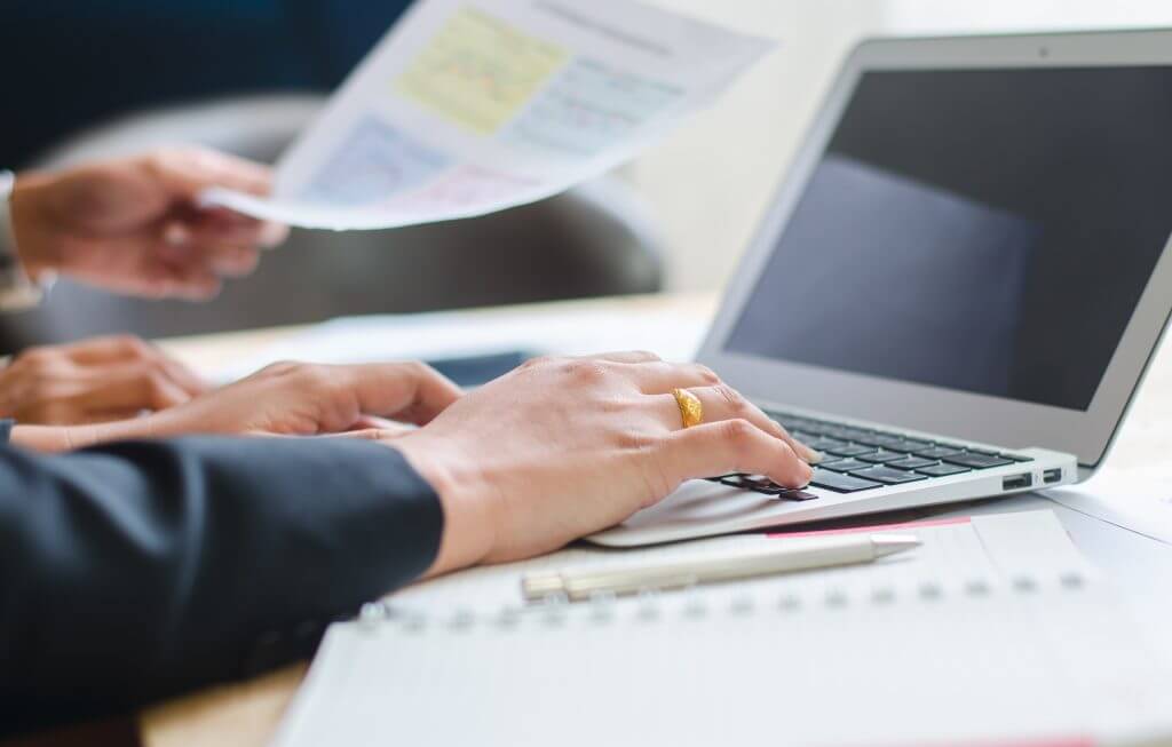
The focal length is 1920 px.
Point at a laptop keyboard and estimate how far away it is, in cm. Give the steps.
Position in the image: (870, 459)
Edges: (711, 478), (1029, 457)
Span in pixels = √((1029 − 711)² + (478 − 457)²) = 319 px
Real span ≈ 11.9 cm
Distance from the camera = focal length × real span ÷ span in pixels = 1920 × 11.9 ÷ 319 = 71.6 cm
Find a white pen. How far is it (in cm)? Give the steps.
Position in the image: (718, 565)
Edges: (524, 590), (918, 541)
Span in pixels = √((918 − 524)² + (590 − 541)²) = 397 px
Real span ≈ 12.6 cm
Distance from the camera = focal length × real span ÷ span in pixels = 1920 × 12.6 ÷ 397 = 60.9 cm
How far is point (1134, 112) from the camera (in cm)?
76.9
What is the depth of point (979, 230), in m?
0.81
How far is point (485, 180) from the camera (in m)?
0.92
